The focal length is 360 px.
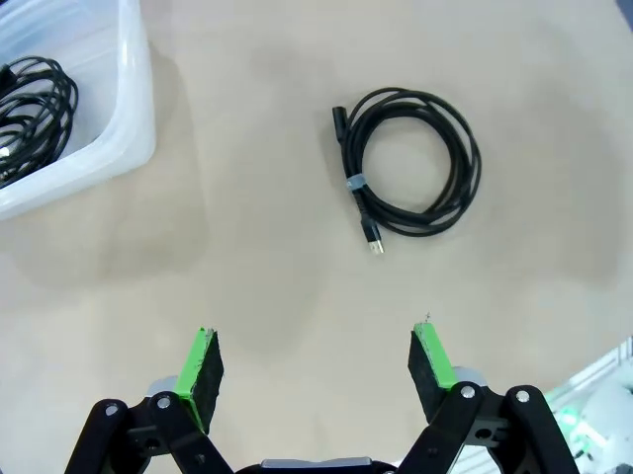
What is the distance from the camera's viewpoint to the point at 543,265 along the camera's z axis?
34.3cm

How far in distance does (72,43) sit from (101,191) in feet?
0.601

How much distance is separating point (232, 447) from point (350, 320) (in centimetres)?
18.3

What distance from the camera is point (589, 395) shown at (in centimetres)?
49.0

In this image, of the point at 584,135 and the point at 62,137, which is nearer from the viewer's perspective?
the point at 62,137

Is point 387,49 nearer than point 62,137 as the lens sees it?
No

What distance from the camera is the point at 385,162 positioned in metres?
0.332

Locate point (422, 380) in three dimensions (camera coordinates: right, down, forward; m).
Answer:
(0.040, 0.051, 0.123)

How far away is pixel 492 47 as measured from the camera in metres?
0.342

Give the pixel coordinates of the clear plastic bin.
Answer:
(129, 108)

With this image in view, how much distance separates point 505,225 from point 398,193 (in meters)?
0.125

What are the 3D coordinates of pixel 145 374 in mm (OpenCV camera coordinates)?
(-170, 132, 316)

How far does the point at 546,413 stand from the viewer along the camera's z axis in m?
0.084

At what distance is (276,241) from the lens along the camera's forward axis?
1.068 feet

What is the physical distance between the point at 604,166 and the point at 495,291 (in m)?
0.246

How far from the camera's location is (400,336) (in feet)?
1.091

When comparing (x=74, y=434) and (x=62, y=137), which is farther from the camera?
(x=74, y=434)

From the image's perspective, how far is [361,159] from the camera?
319mm
